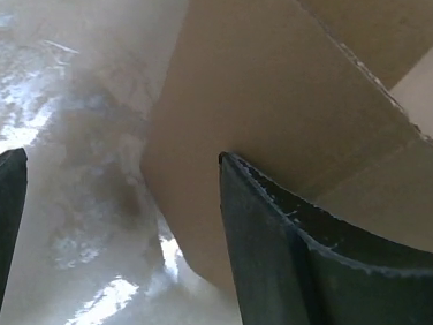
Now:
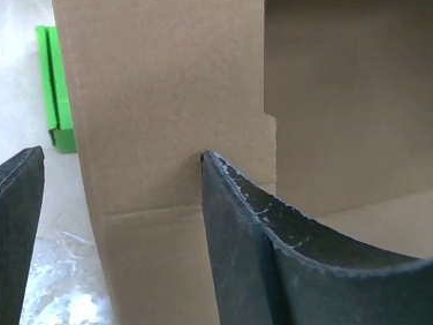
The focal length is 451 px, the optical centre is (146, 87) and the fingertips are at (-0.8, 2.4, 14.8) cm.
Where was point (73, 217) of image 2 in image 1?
[53, 27]
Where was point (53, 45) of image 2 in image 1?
out of view
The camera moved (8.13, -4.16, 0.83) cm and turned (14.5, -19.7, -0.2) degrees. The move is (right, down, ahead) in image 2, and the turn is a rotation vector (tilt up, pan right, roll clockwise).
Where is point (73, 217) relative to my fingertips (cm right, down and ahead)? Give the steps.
In image 1: (53, 27)
Lens distortion: small
Without the rotation = (53, 27) rotated by (-14.5, 19.7, 0.2) degrees = (211, 143)
Disparity in x = 211 - 73 = 138 px
Pixels from centre = 211 - 146 = 65 px
Depth = (focal length * move right - pixels from centre * move ahead) / disparity = (451 * 8.13 - 65 * 0.83) / 138 = (3666.63 - 53.95) / 138 = 3612.68 / 138 = 26.2 cm
Right of the camera = (x - centre x) * depth / focal length = (73 - 146) * 26.2 / 451 = -4.2 cm
Down from the camera = (y - centre y) * depth / focal length = (217 - 87) * 26.2 / 451 = 7.6 cm
From the fingertips = (right, down, depth) - fingertips = (-4.2, 7.6, 26.2) - (-0.8, 2.4, 14.8) = (-3.4, 5.2, 11.4) cm
Between the fingers? no
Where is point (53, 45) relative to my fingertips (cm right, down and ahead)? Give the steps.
In image 1: out of view, so can't triangulate
Depth by eye ≈ 29.6 cm
Right of the camera = (x - centre x) * depth / focal length = (53 - 146) * 29.6 / 451 = -6.1 cm
Down from the camera = (y - centre y) * depth / focal length = (45 - 87) * 29.6 / 451 = -2.8 cm
From the fingertips = (right, down, depth) - fingertips = (-6.1, -2.8, 29.6) - (-0.8, 2.4, 14.8) = (-5.3, -5.2, 14.8) cm
Between the fingers? no
